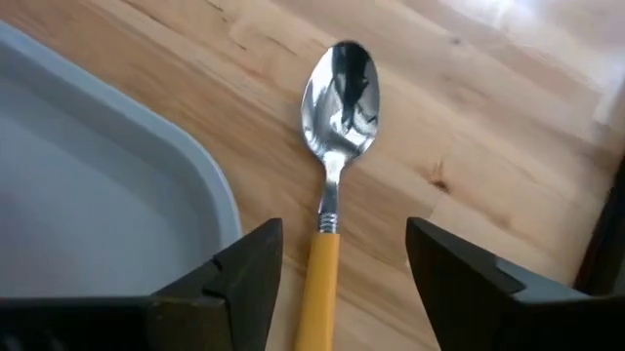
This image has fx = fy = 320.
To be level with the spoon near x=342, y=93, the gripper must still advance 74mm.
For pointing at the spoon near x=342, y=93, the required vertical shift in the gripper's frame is up.
